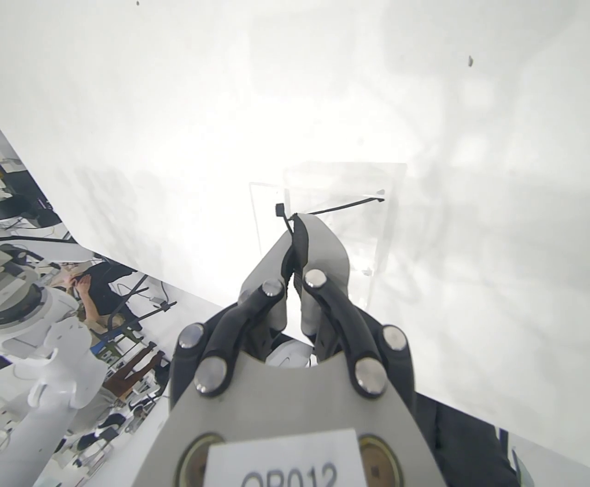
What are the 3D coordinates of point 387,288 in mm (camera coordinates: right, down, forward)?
(80, 50, 184)

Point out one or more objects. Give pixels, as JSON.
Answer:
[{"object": "zip tie", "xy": [345, 208]}]

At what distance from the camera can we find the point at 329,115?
0.142 metres

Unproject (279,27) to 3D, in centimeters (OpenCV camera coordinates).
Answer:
(-1.2, -12.9, 13.1)

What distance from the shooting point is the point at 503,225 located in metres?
0.126

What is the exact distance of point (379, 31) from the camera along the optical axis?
0.112m

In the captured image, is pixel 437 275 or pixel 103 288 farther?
pixel 103 288

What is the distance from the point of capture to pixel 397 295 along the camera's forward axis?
0.182 m

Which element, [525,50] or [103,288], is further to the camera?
[103,288]

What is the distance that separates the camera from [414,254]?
0.523 ft

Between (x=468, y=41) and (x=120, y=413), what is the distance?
6532mm

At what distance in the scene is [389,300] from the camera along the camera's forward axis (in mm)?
189

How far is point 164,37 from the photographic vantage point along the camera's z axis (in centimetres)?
16.8

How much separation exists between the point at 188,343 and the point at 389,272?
6.20 inches

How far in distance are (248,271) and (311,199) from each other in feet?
0.454

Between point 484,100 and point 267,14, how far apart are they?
0.448 ft

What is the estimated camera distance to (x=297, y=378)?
57mm

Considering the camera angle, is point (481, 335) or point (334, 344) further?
point (481, 335)
